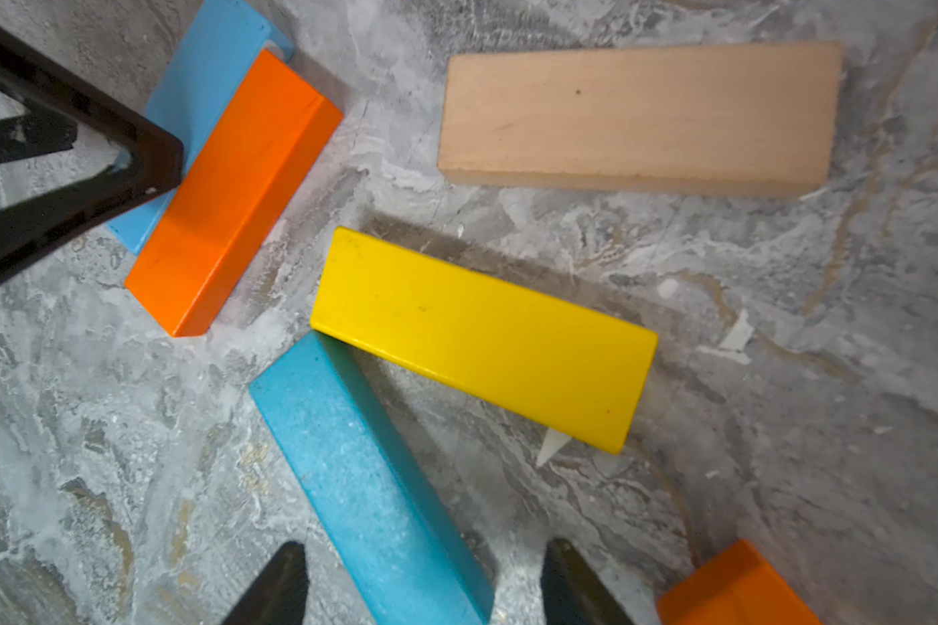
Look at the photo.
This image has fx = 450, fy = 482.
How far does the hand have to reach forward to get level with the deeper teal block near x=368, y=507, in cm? That'd be 2.9 cm.
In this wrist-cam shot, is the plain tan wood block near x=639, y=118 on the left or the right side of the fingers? Right, judging by the image.
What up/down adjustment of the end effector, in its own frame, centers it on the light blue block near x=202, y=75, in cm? The TCP, moving up or down in the end effector's frame to center on the light blue block near x=202, y=75, needs to go 8.7 cm up.
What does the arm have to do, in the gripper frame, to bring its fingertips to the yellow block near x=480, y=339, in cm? The TCP reaches the yellow block near x=480, y=339 after a tool-frame translation of 1.3 cm right, 2.8 cm up and 4.2 cm forward.
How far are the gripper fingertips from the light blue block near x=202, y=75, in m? About 0.154 m from the light blue block near x=202, y=75.
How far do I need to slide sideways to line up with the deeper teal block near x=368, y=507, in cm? For the deeper teal block near x=368, y=507: 1.8 cm left.
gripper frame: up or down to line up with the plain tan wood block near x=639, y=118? In the tool frame, pointing straight at the plain tan wood block near x=639, y=118 requires the gripper to move up.
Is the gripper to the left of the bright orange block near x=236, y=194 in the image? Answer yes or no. No
